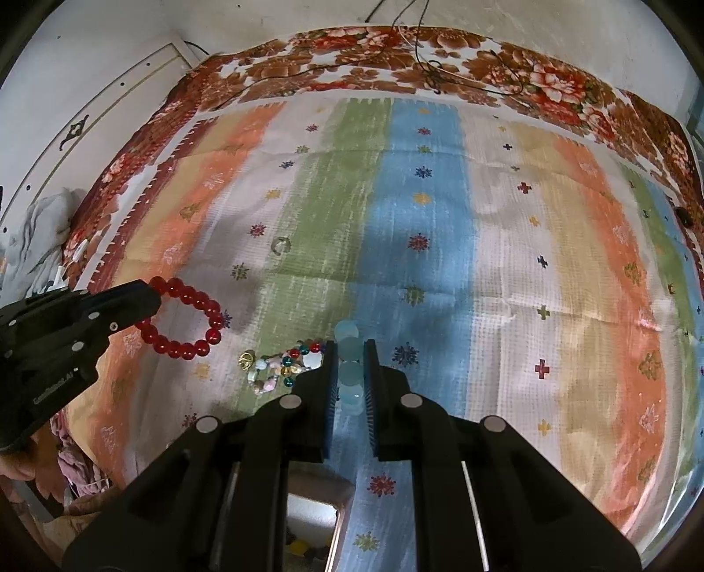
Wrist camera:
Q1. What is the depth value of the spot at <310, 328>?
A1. 0.255 metres

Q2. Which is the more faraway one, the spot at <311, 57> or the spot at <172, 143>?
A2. The spot at <311, 57>

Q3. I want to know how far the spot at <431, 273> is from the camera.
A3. 0.263 metres

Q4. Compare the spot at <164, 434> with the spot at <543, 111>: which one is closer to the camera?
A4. The spot at <164, 434>

